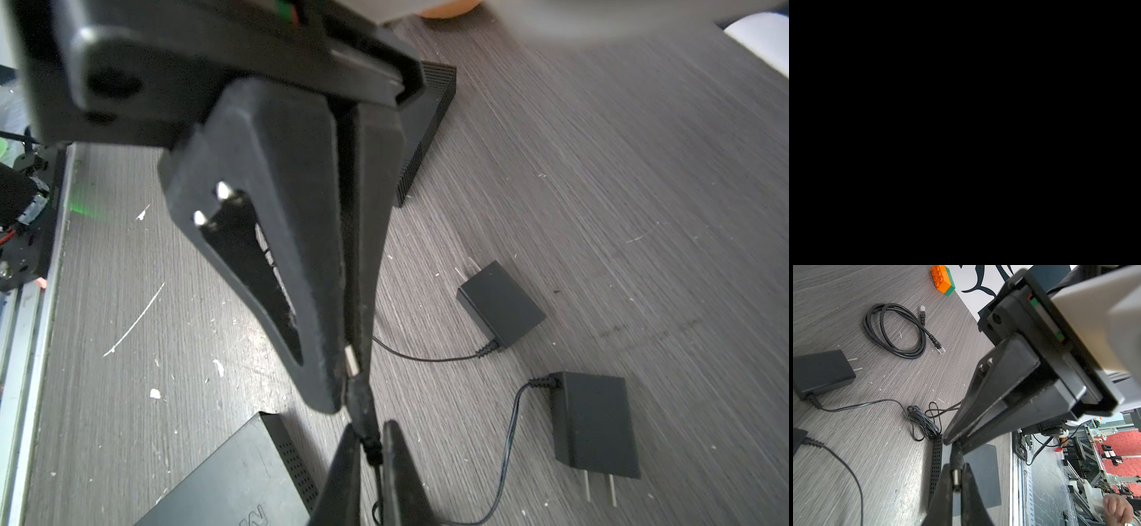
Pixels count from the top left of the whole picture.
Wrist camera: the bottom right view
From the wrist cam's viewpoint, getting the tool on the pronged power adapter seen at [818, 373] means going up.
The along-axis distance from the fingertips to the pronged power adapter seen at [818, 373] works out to 7.8cm.
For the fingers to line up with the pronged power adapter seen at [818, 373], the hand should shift 13.6cm left.
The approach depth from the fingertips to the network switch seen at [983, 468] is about 12.5cm.
